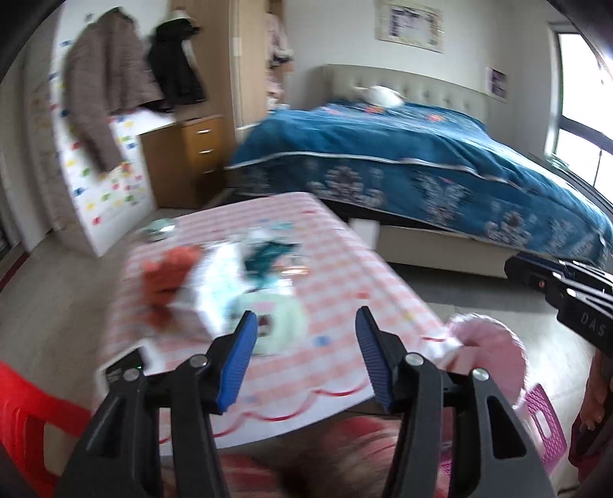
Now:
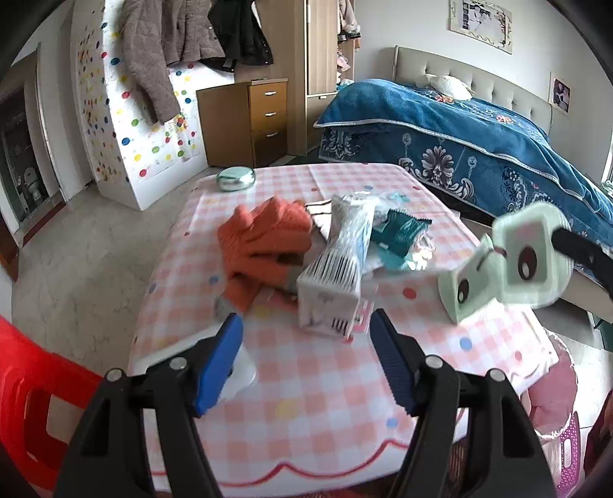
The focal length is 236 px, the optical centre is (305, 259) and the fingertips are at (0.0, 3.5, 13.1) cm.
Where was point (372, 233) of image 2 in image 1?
[246, 263]
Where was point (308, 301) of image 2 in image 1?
[180, 317]
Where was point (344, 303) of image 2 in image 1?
[198, 318]
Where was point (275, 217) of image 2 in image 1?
[170, 264]
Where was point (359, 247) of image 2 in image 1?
[213, 278]
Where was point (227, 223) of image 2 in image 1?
[145, 271]
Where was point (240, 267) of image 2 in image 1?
[154, 300]
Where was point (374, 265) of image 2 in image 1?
[248, 287]
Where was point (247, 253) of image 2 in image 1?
[158, 290]
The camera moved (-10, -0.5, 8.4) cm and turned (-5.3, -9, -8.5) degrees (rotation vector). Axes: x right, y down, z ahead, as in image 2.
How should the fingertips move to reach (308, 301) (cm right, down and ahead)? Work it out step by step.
In image 1: (180, 317)
Lens distortion: too large to triangulate
Estimated depth ≈ 14.9 cm
Right of the camera = (x − centre x) × depth ÷ focal length = (308 − 305) × 14.9 ÷ 236 = 0.2 cm
Down from the camera = (y − centre y) × depth ÷ focal length = (301 − 259) × 14.9 ÷ 236 = 2.7 cm
Offset = (right, down, depth) − fingertips = (0.2, 2.7, 14.9) − (0.0, 3.5, 13.1) = (0.2, -0.8, 1.8) cm
Between the fingers? no
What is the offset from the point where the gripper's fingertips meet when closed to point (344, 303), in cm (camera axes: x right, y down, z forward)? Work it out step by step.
In image 1: (198, 318)
Lens distortion: too large to triangulate
Estimated depth ≈ 13.9 cm
Right of the camera = (x − centre x) × depth ÷ focal length = (344 − 305) × 13.9 ÷ 236 = 2.3 cm
Down from the camera = (y − centre y) × depth ÷ focal length = (303 − 259) × 13.9 ÷ 236 = 2.6 cm
Offset = (right, down, depth) − fingertips = (2.3, 2.6, 13.9) − (0.0, 3.5, 13.1) = (2.3, -0.9, 0.8) cm
Between the fingers? maybe
